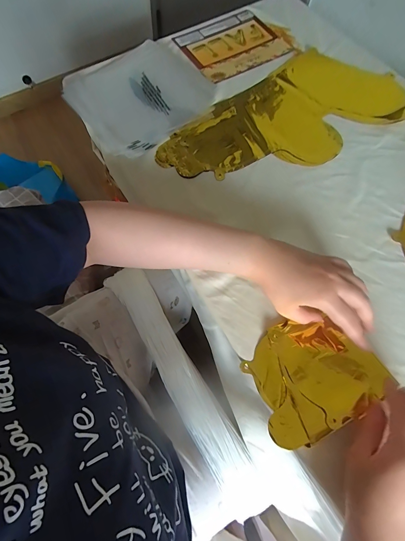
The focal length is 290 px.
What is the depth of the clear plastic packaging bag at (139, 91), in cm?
53.4
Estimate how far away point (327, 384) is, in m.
0.333
